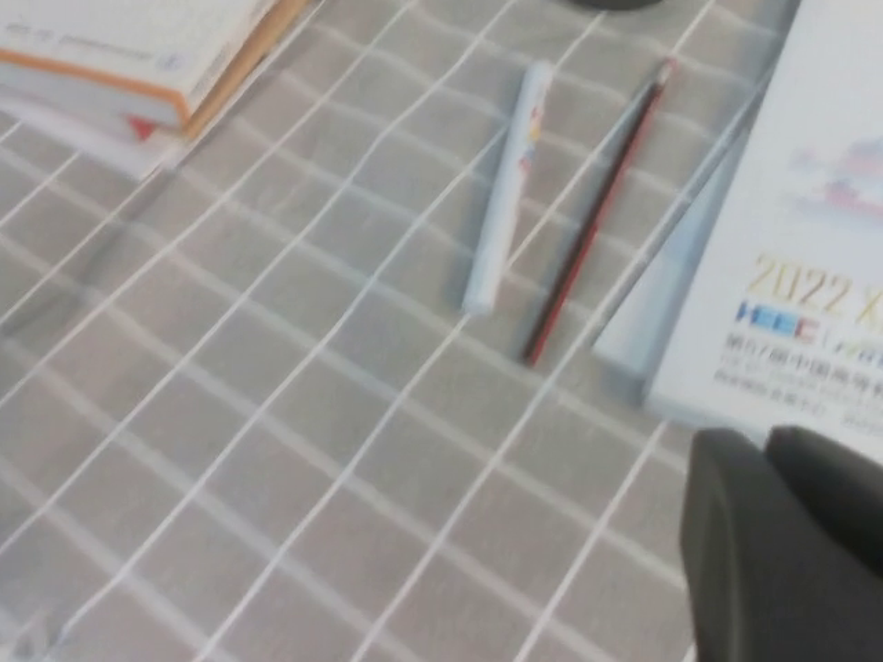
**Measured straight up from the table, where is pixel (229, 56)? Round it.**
Pixel (229, 56) is 3 cm above the table.

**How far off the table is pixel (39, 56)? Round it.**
Pixel (39, 56) is 4 cm above the table.

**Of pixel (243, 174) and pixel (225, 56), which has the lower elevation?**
Of pixel (243, 174) and pixel (225, 56), pixel (243, 174) is lower.

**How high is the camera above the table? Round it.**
The camera is 31 cm above the table.

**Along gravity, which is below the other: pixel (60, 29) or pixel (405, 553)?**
Of pixel (60, 29) and pixel (405, 553), pixel (405, 553) is lower.

